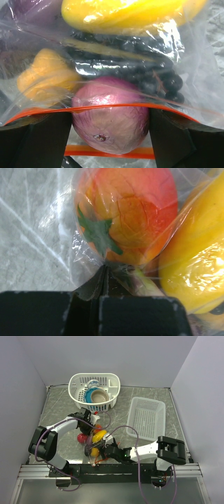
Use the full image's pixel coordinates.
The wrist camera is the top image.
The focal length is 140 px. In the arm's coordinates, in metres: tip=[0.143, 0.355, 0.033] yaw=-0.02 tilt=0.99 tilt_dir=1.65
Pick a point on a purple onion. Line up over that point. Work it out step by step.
Purple onion: at (110, 119)
Where the gripper would land: (109, 100)
Error right in the image ≈ 0.008 m
Error up in the image ≈ -0.014 m
Image right, in the arm's axes = (cos(yaw), sin(yaw)) = (cos(-0.02), sin(-0.02)) = (1.000, -0.020)
Image up, in the arm's axes = (-sin(yaw), cos(yaw)) = (0.020, 1.000)
Move = error right · image right + error up · image up = 0.008 · (1.000, -0.020) + (-0.014) · (0.020, 1.000) = (0.008, -0.014) m
New position = tip + move = (0.143, 0.355) + (0.008, -0.014) = (0.151, 0.341) m
Length of the move = √(0.008² + (-0.014)²) = 0.016 m
Already lined up (within 0.02 m)? 0.016 < 0.02, so yes
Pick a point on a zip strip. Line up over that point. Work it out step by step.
Zip strip: at (105, 106)
Where the gripper would land: (109, 100)
Error right in the image ≈ 0.005 m, after correcting for the viewing angle (in raw pixels, the point is left of the landing spot)
Error up in the image ≈ -0.004 m
Image right, in the arm's axes = (cos(yaw), sin(yaw)) = (cos(-0.02), sin(-0.02)) = (1.000, -0.020)
Image up, in the arm's axes = (-sin(yaw), cos(yaw)) = (0.020, 1.000)
Move = error right · image right + error up · image up = 0.005 · (1.000, -0.020) + (-0.004) · (0.020, 1.000) = (0.005, -0.004) m
New position = tip + move = (0.143, 0.355) + (0.005, -0.004) = (0.148, 0.351) m
Length of the move = √(0.005² + (-0.004)²) = 0.006 m
Already lined up (within 0.02 m)? 0.006 < 0.02, so yes
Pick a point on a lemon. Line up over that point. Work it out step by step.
Lemon: at (122, 14)
Where the gripper would land: (109, 100)
Error right in the image ≈ 0.015 m
Error up in the image ≈ 0.086 m
Image right, in the arm's axes = (cos(yaw), sin(yaw)) = (cos(-0.02), sin(-0.02)) = (1.000, -0.020)
Image up, in the arm's axes = (-sin(yaw), cos(yaw)) = (0.020, 1.000)
Move = error right · image right + error up · image up = 0.015 · (1.000, -0.020) + 0.086 · (0.020, 1.000) = (0.017, 0.086) m
New position = tip + move = (0.143, 0.355) + (0.017, 0.086) = (0.160, 0.441) m
Length of the move = √(0.017² + 0.086²) = 0.088 m
Already lined up (within 0.02 m)? 0.088 ≥ 0.02, so no
